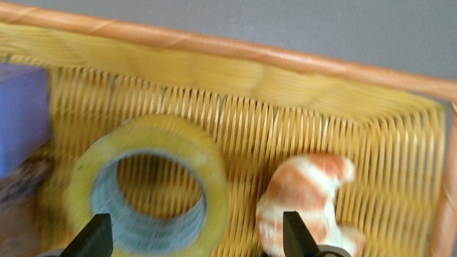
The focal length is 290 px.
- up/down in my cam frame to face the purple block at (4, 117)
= up
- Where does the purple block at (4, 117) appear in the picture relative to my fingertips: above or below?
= above
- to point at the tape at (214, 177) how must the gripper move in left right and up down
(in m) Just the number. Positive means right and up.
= 0.009, 0.011
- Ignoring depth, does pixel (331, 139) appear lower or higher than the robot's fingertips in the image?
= higher
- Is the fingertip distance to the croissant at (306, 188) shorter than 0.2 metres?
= yes
